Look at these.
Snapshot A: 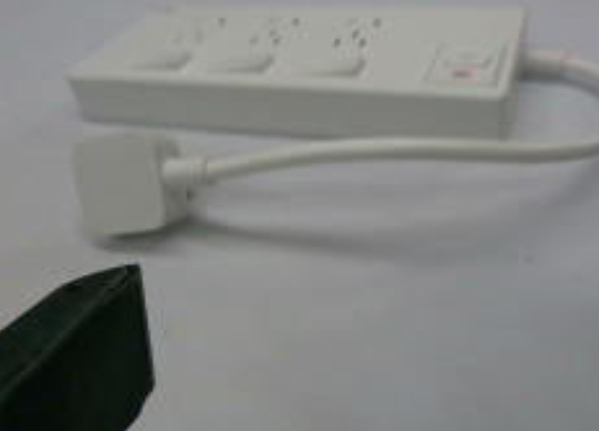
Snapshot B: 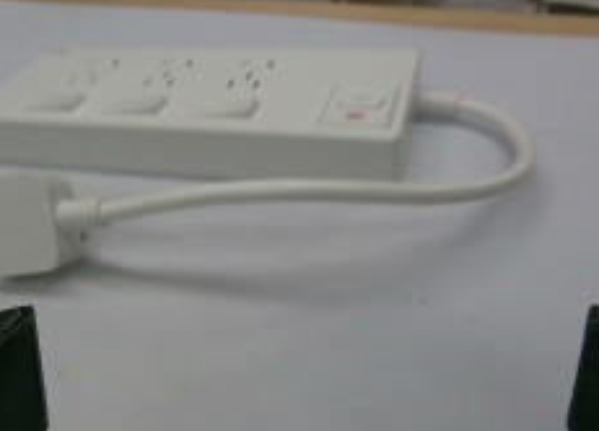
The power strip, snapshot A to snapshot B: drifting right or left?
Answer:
left
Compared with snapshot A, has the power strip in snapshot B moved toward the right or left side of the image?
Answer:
left
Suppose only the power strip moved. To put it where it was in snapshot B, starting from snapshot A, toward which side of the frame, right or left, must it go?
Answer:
left
